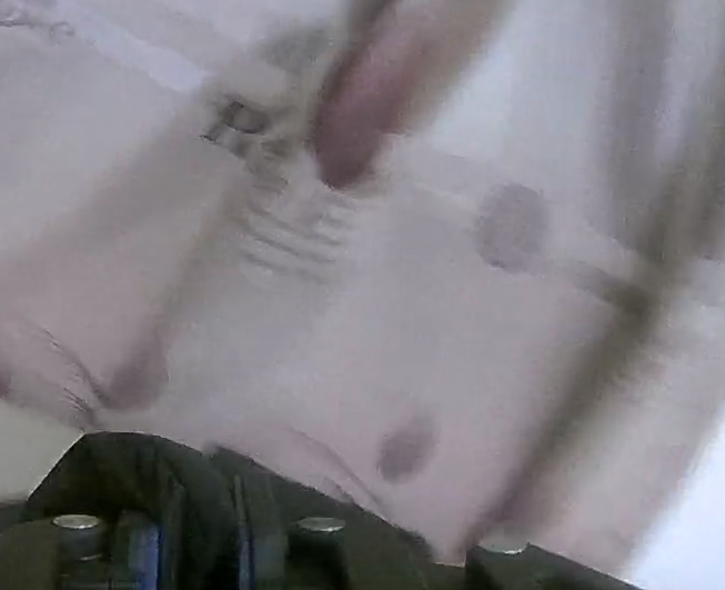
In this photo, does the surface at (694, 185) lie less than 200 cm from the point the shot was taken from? yes
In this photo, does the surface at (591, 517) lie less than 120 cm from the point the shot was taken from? yes
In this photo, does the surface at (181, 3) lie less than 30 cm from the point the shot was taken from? no
